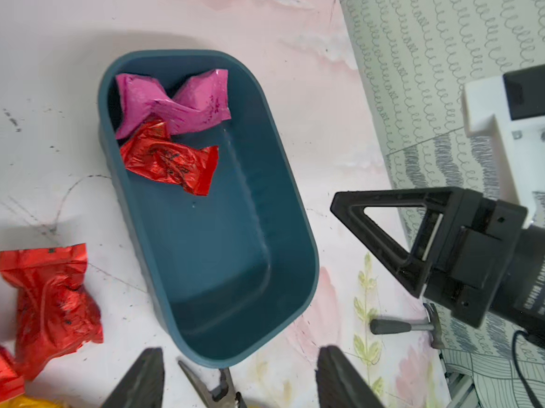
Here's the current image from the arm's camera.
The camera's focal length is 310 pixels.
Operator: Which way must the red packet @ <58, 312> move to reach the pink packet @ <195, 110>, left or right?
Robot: Right.
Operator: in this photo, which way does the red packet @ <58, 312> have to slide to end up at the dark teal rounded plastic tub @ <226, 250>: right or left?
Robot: Right.
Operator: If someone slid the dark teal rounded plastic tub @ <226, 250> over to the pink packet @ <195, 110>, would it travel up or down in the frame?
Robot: Up.
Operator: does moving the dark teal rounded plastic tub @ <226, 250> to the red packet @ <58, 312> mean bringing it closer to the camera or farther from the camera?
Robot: Closer.
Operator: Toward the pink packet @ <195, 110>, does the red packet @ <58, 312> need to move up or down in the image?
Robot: Up.
